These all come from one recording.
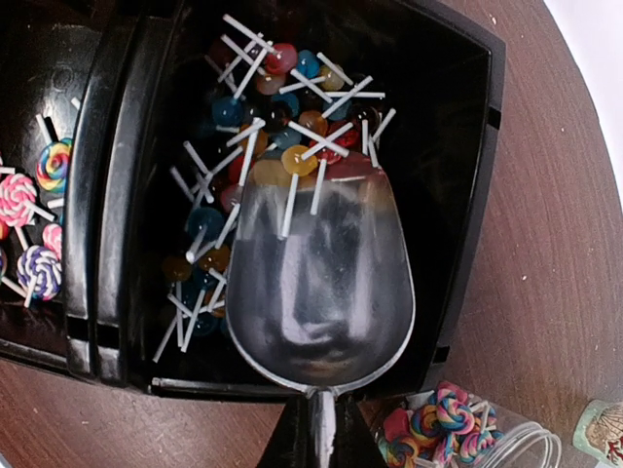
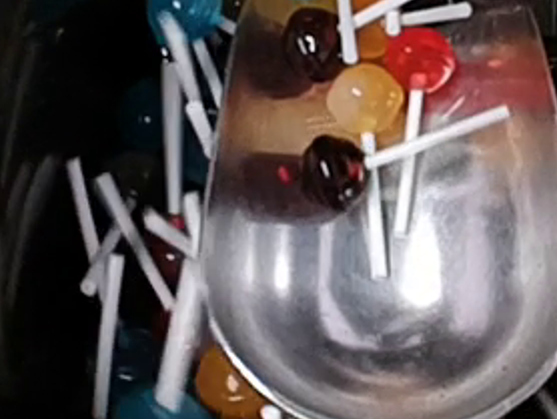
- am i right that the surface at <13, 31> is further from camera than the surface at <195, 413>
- No
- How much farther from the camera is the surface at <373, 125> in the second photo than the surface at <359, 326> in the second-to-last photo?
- 20 millimeters
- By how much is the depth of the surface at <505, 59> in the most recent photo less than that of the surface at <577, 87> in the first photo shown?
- 181 millimeters
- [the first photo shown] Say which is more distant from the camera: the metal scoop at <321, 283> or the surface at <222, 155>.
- The surface at <222, 155>
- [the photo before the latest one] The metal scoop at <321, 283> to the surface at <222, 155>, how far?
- 72 millimeters
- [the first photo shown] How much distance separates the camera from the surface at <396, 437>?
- 170 millimeters
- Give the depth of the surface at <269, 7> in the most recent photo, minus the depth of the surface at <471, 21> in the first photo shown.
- 38 millimeters
